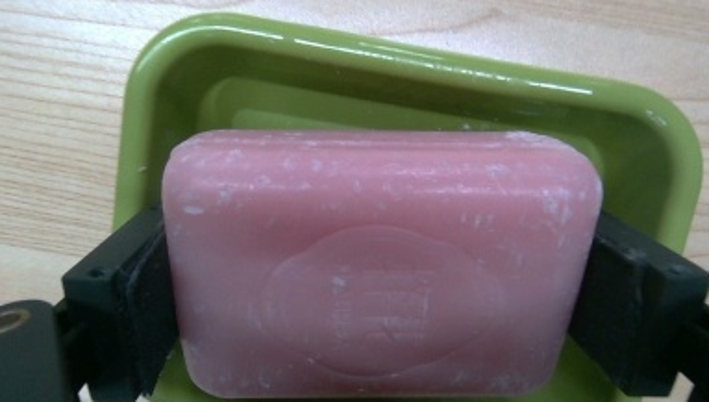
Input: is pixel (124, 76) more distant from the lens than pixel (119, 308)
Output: Yes
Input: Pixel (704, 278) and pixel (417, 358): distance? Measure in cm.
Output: 4.7 cm
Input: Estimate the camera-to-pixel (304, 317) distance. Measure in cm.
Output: 7.3 cm
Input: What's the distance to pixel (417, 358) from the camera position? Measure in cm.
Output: 7.6 cm
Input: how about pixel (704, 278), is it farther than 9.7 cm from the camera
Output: No
